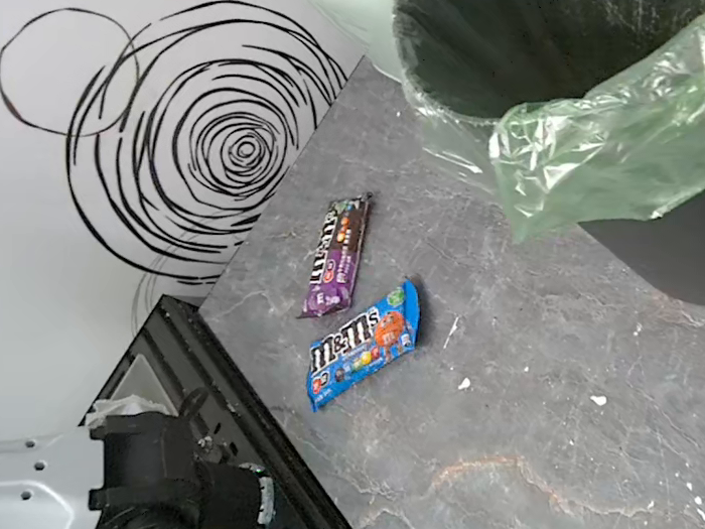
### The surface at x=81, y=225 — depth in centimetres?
Roughly 80.8 cm.

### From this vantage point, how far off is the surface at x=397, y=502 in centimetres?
Roughly 54.4 cm.

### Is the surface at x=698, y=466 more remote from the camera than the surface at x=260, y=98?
Nope.

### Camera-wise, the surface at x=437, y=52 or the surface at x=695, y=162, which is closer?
The surface at x=695, y=162.

